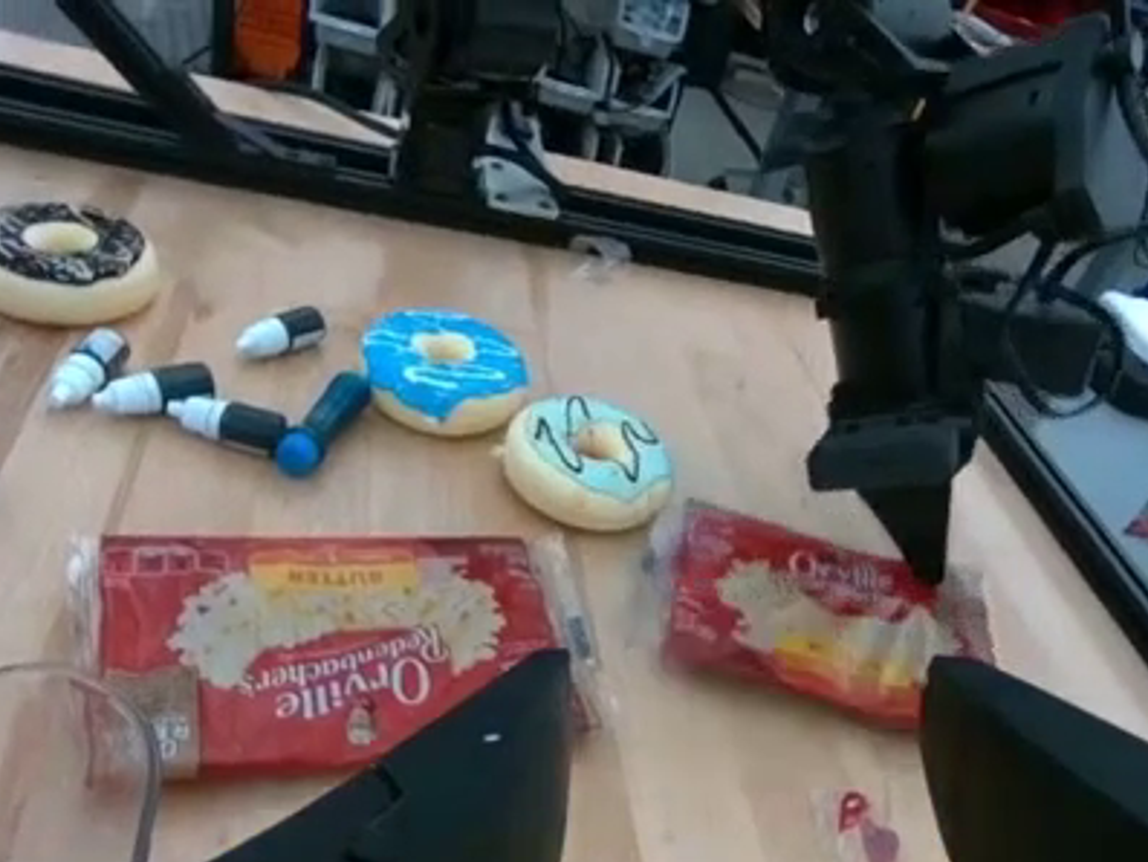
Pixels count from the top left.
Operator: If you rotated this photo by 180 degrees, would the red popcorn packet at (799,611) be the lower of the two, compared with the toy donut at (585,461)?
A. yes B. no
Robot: B.
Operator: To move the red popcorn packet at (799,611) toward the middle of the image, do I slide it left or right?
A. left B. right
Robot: A.
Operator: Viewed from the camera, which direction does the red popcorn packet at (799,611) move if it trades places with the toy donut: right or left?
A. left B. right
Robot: A.
